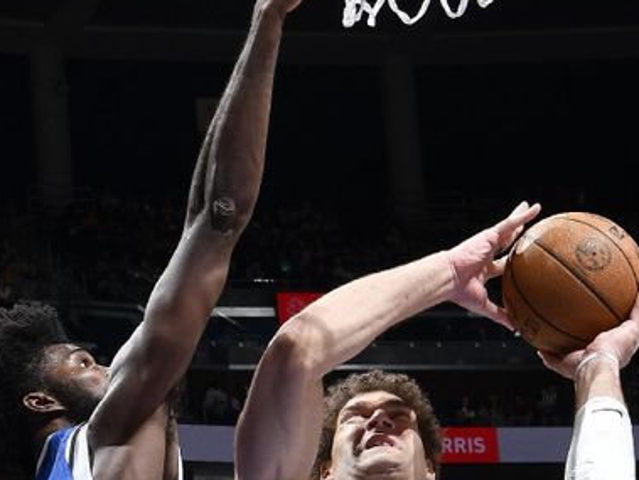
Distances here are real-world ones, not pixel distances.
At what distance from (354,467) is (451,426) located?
17.8 m

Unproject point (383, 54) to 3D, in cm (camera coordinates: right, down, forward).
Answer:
(86, -249, 2583)

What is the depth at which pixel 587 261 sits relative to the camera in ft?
12.7

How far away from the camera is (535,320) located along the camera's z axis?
12.8 ft

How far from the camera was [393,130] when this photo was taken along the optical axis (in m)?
25.8

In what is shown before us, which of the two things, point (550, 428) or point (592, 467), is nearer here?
point (592, 467)

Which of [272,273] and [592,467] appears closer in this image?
[592,467]

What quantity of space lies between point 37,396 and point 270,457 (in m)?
0.45

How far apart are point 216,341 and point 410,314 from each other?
17437 mm

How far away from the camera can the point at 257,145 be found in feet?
11.1

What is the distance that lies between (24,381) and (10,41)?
21.5 metres

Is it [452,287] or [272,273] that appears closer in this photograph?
[452,287]

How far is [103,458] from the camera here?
3209 mm

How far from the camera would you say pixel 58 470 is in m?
3.28

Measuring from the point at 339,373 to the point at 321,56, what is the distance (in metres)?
7.41

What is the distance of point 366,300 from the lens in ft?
12.2

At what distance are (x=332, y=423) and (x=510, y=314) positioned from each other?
0.45m

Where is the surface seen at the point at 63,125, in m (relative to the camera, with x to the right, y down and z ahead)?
(-3.32, -1.49, 24.78)

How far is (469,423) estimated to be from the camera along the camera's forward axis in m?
21.4

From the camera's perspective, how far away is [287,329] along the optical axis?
12.1 ft

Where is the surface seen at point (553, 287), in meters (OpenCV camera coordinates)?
(0.47, 0.09, 3.87)
